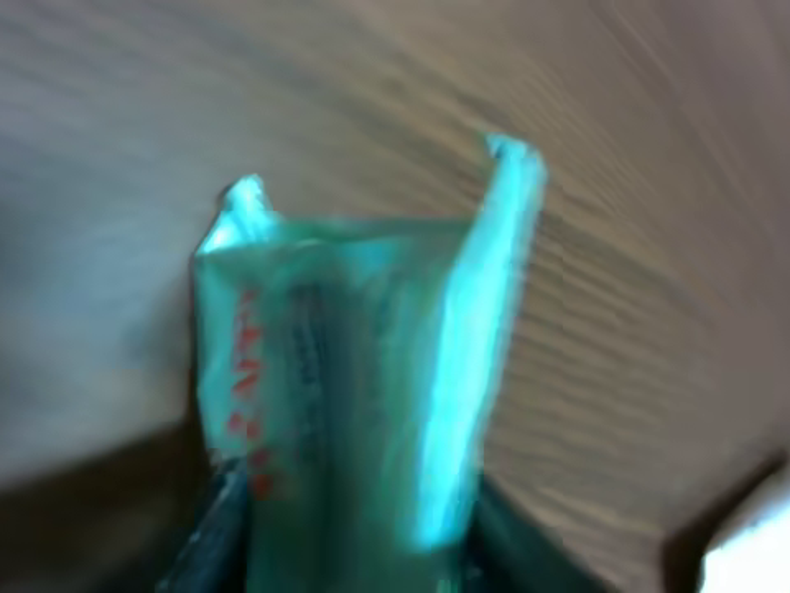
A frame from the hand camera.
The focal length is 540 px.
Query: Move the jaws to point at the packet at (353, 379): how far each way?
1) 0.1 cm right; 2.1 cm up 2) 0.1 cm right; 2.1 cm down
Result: 1) 0.1 cm right; 2.1 cm up
